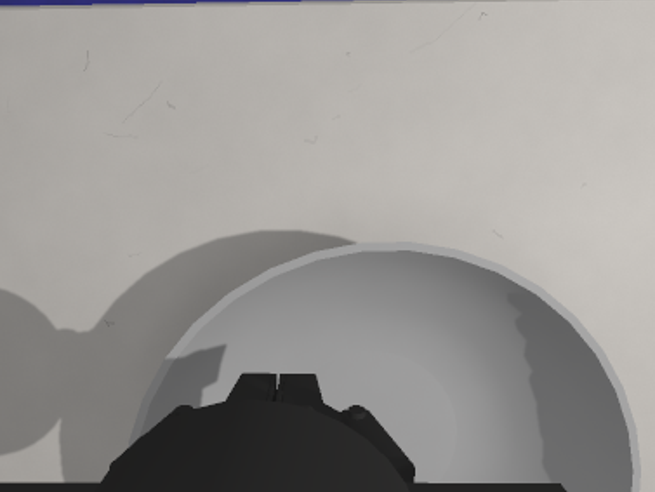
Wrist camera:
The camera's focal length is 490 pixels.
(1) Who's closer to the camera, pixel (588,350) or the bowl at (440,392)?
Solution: pixel (588,350)
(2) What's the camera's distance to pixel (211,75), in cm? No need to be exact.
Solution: roughly 20 centimeters
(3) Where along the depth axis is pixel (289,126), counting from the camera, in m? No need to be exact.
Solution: roughly 0.21 meters
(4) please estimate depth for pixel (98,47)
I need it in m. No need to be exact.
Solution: roughly 0.20 meters
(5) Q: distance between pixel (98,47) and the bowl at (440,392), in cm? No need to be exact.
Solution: roughly 21 centimeters
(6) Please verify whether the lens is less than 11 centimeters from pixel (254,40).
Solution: no
